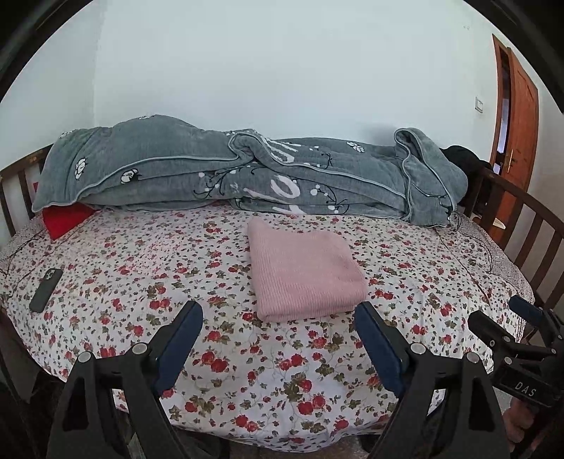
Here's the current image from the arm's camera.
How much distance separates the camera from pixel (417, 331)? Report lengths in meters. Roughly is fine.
0.32 m, roughly.
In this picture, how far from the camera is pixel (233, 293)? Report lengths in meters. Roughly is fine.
Roughly 0.39 m from the viewpoint.
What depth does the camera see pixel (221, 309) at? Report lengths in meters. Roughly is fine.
Around 0.35 m.
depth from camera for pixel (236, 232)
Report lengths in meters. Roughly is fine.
Around 0.59 m.
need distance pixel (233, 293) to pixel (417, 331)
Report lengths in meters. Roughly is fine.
It comes to 0.35 m.
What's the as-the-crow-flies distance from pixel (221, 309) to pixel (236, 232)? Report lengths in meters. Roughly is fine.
About 0.28 m.
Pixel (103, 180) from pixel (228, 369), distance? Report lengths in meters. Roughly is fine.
Best guess: 0.68 m.
